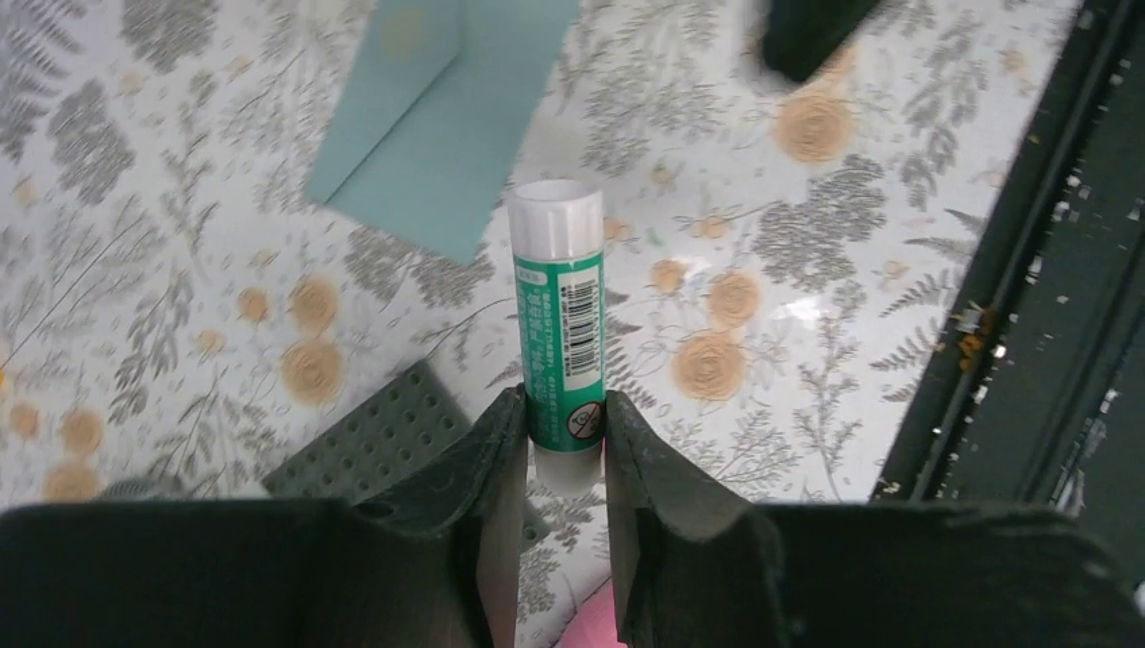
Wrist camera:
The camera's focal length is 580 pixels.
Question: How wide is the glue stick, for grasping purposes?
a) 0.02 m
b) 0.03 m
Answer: a) 0.02 m

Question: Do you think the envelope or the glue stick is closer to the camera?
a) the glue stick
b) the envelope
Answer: a) the glue stick

